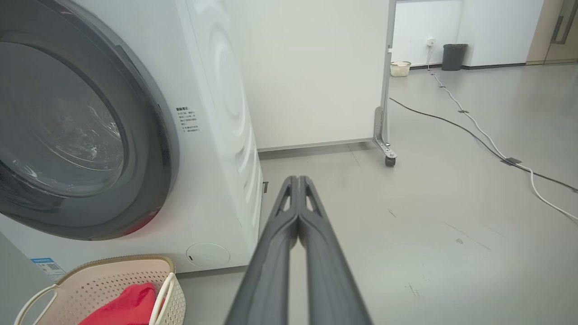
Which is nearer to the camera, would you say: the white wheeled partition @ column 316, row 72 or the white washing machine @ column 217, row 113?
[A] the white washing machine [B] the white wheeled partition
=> [A]
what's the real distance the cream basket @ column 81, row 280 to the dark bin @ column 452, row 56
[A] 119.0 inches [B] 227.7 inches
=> [A]
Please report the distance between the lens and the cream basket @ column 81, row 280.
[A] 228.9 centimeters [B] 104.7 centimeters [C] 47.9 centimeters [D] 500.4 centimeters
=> [C]
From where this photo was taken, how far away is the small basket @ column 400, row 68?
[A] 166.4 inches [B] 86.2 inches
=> [B]
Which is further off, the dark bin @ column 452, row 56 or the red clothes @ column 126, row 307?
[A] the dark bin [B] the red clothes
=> [A]
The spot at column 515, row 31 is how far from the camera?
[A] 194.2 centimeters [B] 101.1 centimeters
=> [A]
